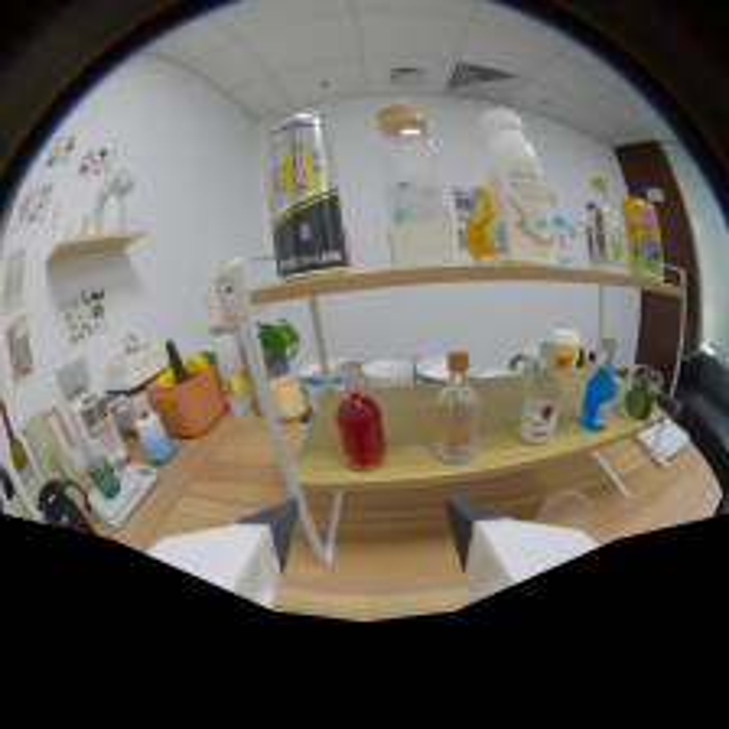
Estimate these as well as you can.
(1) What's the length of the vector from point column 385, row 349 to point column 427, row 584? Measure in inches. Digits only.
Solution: 74.4
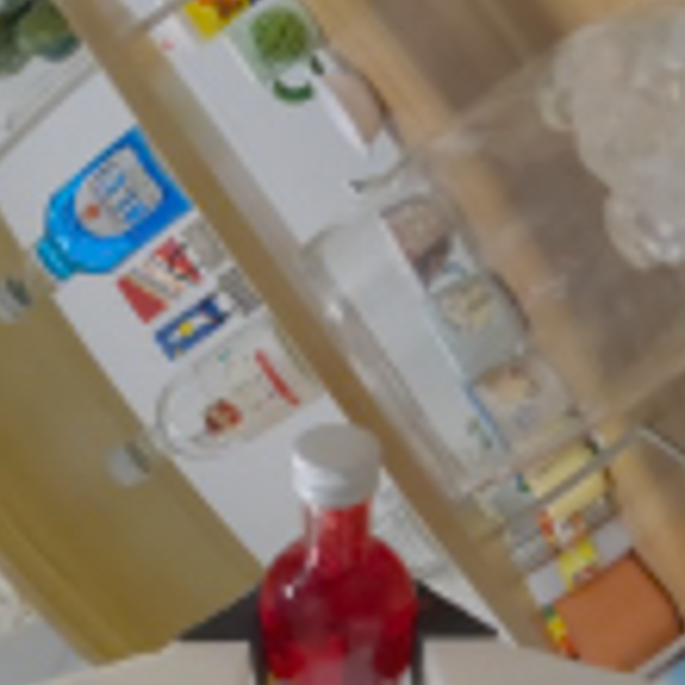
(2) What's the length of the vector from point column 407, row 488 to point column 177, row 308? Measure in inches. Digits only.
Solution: 76.6
